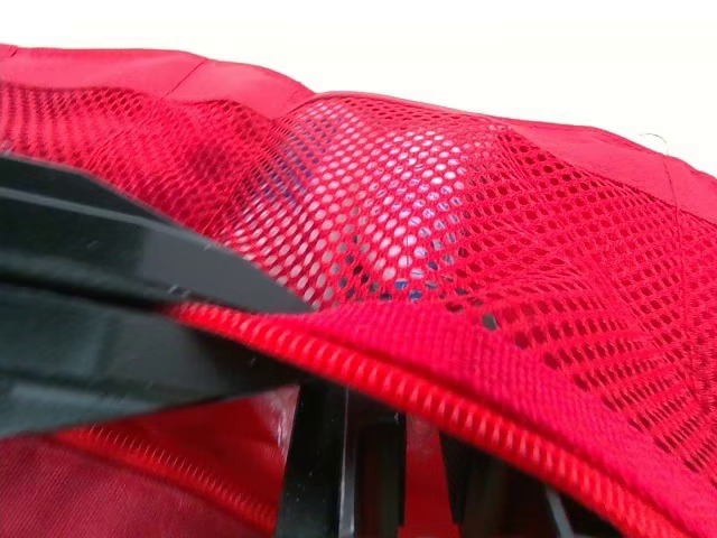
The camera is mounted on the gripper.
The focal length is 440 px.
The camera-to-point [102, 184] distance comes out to 2.4 inches.
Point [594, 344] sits 3.1 inches from the camera.
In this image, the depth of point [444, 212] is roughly 4.0 inches.
